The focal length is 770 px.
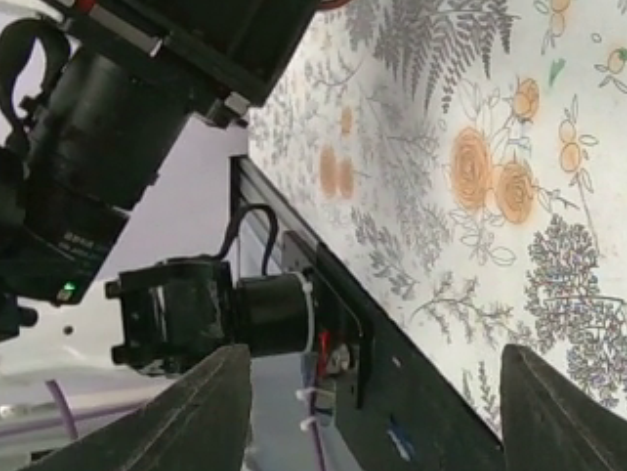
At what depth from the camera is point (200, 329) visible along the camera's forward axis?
53.1cm

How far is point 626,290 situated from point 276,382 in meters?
0.547

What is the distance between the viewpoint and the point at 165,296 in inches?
21.06

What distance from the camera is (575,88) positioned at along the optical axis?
28.1cm

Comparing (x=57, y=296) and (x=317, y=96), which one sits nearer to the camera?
(x=57, y=296)

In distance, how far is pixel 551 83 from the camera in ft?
0.968

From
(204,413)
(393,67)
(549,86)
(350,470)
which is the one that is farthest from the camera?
(350,470)

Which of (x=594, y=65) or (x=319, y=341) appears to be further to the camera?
(x=319, y=341)

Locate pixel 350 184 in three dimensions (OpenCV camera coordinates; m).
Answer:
(0.026, -0.034, 0.522)

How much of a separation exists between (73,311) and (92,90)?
0.811 ft

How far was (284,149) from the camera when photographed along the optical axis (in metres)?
0.682

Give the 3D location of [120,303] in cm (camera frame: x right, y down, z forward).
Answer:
(-13.1, 4.7, 53.5)

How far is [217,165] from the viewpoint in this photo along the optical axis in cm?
86.6

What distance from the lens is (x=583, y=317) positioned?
284 millimetres

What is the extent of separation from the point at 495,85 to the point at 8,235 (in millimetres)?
211

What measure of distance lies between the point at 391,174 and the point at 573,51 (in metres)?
0.183

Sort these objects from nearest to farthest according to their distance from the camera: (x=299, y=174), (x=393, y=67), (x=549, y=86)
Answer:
1. (x=549, y=86)
2. (x=393, y=67)
3. (x=299, y=174)

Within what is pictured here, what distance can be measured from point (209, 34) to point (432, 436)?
0.796 ft

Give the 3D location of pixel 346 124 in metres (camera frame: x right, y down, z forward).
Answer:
(0.023, -0.075, 0.523)

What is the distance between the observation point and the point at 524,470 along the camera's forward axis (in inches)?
4.55

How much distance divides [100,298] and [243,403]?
42.0 cm

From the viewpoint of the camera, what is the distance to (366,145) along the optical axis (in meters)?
0.489

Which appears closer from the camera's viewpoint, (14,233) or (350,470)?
(14,233)
